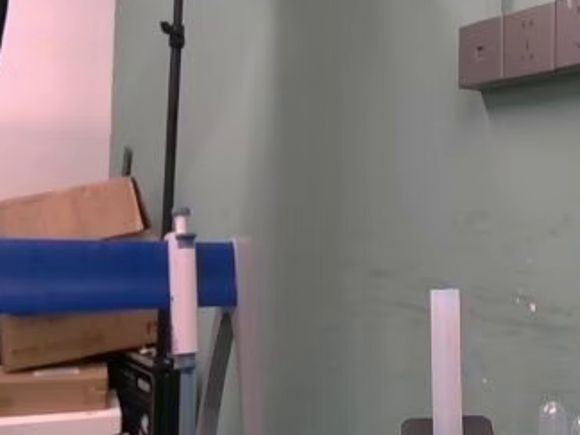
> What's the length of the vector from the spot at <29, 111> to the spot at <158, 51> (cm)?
My estimate is 64.8 centimetres.
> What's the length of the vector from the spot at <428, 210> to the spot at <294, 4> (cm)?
My estimate is 63.4 centimetres.
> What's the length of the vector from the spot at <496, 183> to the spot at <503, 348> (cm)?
My estimate is 22.2 centimetres.
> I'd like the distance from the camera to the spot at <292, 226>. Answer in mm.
I'd estimate 1468 millimetres.
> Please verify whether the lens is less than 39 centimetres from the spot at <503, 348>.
No
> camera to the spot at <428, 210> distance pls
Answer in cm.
106.8 centimetres, roughly.
